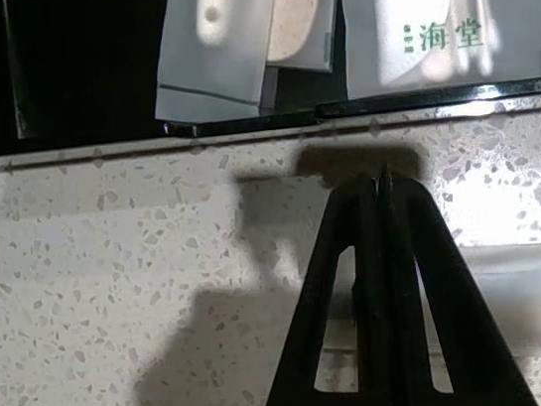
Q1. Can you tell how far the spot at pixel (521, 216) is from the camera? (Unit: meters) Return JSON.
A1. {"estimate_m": 0.216}

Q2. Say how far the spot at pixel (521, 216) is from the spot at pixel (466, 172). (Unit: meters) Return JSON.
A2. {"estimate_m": 0.024}

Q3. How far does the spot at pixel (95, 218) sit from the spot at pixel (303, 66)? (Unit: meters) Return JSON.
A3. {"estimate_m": 0.098}

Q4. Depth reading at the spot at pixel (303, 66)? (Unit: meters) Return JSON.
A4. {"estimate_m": 0.220}

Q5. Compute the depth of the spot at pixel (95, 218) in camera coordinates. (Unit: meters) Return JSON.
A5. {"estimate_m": 0.252}

